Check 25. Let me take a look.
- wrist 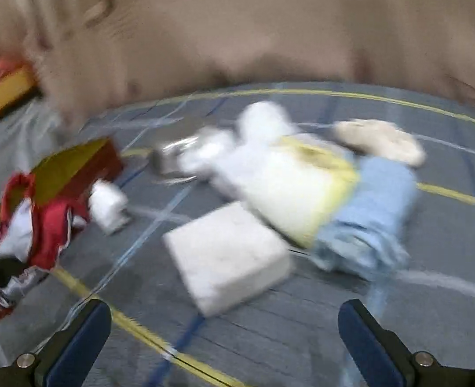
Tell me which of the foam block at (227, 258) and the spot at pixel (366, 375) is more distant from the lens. the foam block at (227, 258)
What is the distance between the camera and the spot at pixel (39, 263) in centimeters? 15.0 centimeters
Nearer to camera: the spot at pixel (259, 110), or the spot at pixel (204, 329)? the spot at pixel (204, 329)
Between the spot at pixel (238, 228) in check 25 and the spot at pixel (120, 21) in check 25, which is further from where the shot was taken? the spot at pixel (120, 21) in check 25
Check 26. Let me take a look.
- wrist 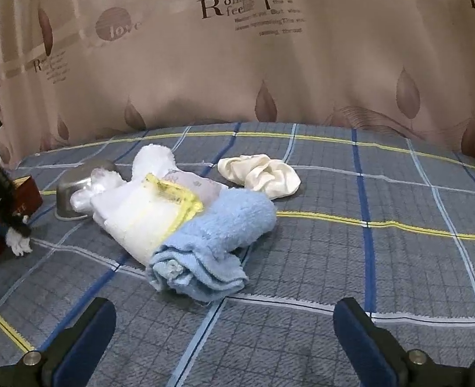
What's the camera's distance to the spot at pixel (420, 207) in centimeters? 25.5 centimeters
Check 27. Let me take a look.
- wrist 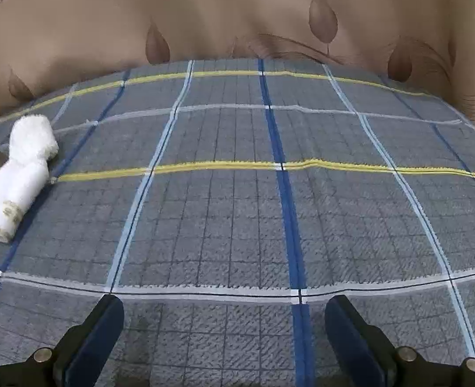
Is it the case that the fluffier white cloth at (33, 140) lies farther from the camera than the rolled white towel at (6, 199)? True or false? true
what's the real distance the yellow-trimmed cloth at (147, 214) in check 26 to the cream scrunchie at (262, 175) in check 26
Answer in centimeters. 13.1 centimeters
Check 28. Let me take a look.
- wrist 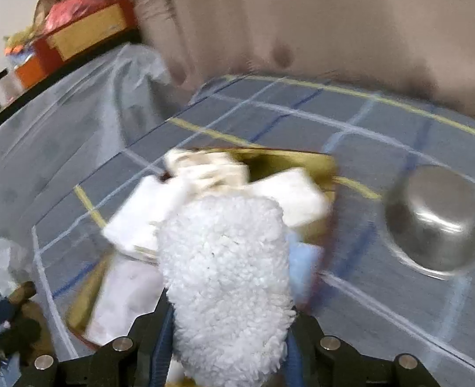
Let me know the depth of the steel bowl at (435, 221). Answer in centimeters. 18.4 centimeters
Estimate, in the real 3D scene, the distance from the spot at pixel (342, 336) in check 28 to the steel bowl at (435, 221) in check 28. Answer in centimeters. 12.3 centimeters
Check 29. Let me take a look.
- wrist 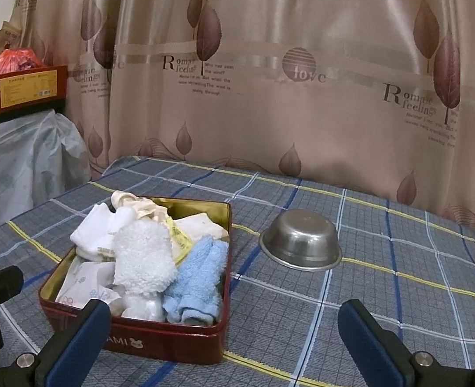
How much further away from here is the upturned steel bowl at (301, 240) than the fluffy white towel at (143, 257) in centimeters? 12.1 centimeters
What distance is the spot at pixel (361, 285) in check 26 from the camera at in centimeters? 17.5 centimeters
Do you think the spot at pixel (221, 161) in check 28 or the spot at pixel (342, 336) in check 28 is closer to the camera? the spot at pixel (342, 336) in check 28
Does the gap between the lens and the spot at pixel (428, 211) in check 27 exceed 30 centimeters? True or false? false
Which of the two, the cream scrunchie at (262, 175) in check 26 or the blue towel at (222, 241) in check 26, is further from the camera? the cream scrunchie
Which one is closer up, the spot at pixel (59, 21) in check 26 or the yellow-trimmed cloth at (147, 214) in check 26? the yellow-trimmed cloth at (147, 214) in check 26
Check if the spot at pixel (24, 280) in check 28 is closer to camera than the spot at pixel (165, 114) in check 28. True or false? true
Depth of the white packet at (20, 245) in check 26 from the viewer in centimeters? 24.3 centimeters
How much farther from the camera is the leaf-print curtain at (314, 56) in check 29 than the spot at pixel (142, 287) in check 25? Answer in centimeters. 30.5 centimeters
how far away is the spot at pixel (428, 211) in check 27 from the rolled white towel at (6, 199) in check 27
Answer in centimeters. 33.4 centimeters
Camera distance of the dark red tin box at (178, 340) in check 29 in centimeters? 18.6 centimeters
